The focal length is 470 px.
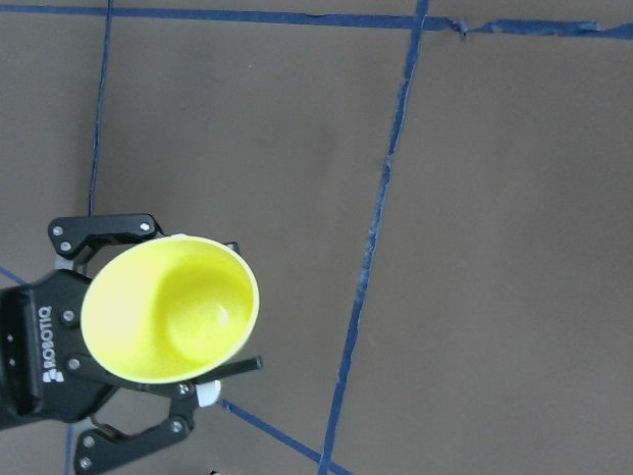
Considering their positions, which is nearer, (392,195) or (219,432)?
(392,195)

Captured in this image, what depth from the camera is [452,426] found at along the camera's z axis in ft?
1.239

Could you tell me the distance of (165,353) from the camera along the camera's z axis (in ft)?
0.781

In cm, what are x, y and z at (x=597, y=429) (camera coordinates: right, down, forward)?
(19.3, 13.2, 32.2)

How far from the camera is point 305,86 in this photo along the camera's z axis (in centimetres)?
42.6

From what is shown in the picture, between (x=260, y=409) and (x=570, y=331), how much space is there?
303 mm

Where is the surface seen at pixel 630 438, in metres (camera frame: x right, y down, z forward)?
(0.210, 0.134, 0.312)

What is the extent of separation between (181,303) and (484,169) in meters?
0.236

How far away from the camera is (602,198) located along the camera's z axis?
310 millimetres

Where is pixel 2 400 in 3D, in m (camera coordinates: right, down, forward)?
(-0.145, 0.075, 0.218)

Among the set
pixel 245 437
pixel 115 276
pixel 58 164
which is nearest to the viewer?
pixel 115 276

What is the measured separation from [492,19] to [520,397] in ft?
0.907

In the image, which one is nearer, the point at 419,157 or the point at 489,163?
the point at 489,163

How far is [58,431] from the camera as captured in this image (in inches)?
27.46

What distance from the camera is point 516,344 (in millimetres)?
347

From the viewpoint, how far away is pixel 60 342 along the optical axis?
0.756 feet

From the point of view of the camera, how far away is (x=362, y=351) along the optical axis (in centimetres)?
41.6

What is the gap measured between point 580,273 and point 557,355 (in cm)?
6.1

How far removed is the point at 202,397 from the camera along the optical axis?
0.771ft

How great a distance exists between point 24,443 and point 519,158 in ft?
2.739

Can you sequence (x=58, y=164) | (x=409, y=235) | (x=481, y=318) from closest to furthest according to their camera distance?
(x=481, y=318), (x=409, y=235), (x=58, y=164)

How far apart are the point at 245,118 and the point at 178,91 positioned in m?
0.100

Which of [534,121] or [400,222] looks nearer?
[534,121]
